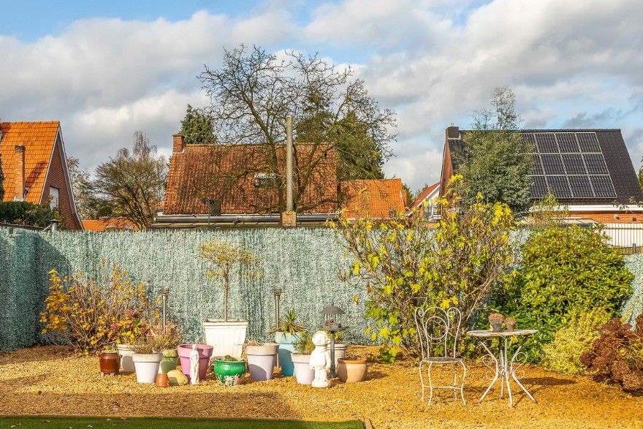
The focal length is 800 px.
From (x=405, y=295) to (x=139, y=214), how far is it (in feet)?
91.6

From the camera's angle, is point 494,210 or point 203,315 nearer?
point 494,210

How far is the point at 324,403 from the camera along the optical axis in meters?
9.52

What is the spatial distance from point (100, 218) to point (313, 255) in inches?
1120

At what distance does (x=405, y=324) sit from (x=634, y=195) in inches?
888

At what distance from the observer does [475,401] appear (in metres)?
9.51

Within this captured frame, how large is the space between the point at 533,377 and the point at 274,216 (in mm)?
15700

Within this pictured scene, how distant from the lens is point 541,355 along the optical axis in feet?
41.0

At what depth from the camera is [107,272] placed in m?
14.6

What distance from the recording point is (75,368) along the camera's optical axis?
474 inches

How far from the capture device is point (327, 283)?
14.5 meters

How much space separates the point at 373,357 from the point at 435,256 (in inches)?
87.5

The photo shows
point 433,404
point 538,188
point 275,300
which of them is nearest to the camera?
point 433,404

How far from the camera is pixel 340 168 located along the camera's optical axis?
24.1 m

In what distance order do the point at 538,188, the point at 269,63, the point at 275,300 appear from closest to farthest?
1. the point at 275,300
2. the point at 269,63
3. the point at 538,188

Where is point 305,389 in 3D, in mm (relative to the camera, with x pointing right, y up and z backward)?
(-220, -2331, -10534)

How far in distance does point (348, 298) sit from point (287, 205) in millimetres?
5982

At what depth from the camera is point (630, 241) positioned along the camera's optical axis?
23771 millimetres

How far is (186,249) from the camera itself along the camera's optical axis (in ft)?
47.9

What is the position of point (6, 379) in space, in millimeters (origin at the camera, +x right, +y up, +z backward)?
(-4449, -2330, -10916)

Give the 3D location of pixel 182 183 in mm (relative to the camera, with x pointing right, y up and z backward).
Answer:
(-5667, 1279, -32217)

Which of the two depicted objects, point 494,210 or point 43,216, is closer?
point 494,210

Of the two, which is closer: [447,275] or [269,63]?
[447,275]
